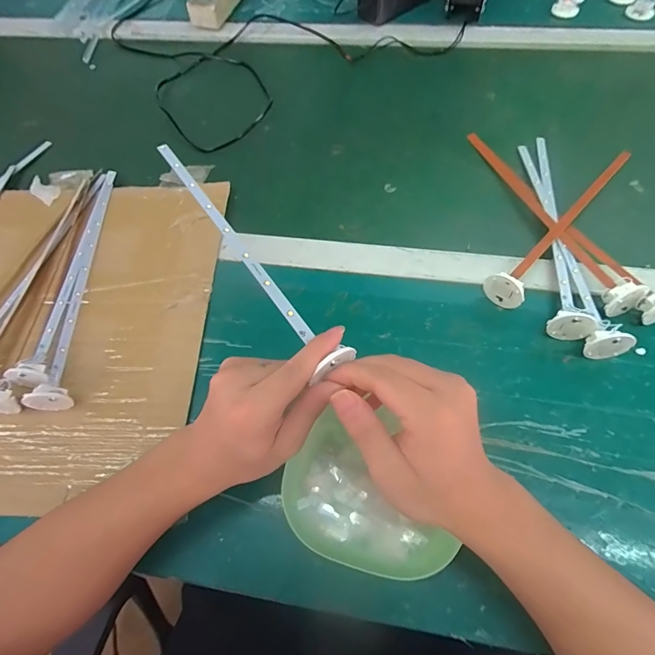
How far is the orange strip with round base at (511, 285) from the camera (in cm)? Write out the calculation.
Endpoints: (483, 291), (630, 154)
Actual size ≈ 21.3 cm
Size in pixels = √((630 − 483)² + (291 − 154)²) = 201 px
Focal length ≈ 410 px
Distance from the camera = focal length × actual size / size in pixels = 410 × 21.3 / 201 = 43.4 cm
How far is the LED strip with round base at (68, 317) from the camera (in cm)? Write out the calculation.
Endpoints: (115, 173), (30, 409)
Actual size ≈ 27.3 cm
Size in pixels = √((115 − 30)² + (409 − 173)²) = 251 px
Distance from the camera = focal length × actual size / size in pixels = 410 × 27.3 / 251 = 44.6 cm
